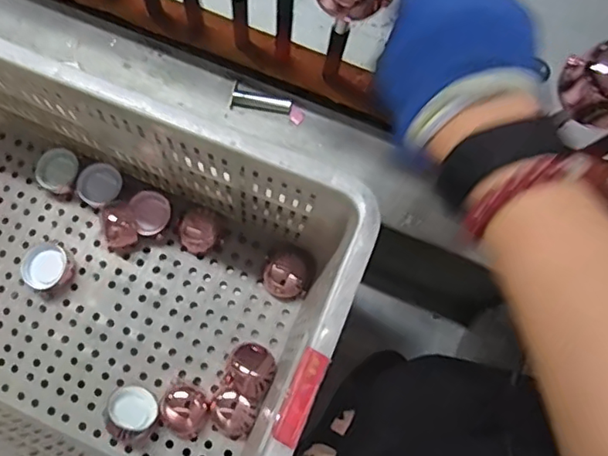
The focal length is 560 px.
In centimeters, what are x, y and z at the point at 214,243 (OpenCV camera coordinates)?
(-11.9, 1.9, 73.4)

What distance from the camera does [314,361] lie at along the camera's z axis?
439 millimetres

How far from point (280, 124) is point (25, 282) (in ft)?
1.253

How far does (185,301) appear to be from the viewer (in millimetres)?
717

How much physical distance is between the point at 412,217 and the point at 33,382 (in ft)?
1.626

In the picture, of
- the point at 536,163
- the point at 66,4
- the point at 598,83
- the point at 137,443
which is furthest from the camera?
the point at 137,443

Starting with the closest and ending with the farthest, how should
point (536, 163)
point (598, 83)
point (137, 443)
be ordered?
point (536, 163) → point (598, 83) → point (137, 443)

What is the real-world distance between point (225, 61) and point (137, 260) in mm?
281

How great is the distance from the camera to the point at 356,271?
1.490 feet

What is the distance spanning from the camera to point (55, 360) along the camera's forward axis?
0.682m

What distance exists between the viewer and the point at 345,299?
45.0cm

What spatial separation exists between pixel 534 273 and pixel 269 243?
1.635 ft

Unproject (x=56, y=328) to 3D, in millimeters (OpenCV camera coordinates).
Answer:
(-311, 126, 685)

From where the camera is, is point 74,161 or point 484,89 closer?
point 484,89

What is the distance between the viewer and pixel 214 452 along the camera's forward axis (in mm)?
683

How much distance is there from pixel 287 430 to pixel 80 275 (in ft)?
1.305

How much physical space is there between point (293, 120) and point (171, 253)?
0.827 feet

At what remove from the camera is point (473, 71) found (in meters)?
0.296

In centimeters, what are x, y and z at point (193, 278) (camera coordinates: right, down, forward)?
(-14.5, 6.5, 72.5)

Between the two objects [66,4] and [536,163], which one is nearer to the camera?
[536,163]

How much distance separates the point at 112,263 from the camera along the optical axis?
2.324 ft

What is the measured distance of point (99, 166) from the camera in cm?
70.4

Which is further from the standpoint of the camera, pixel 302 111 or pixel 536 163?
pixel 302 111
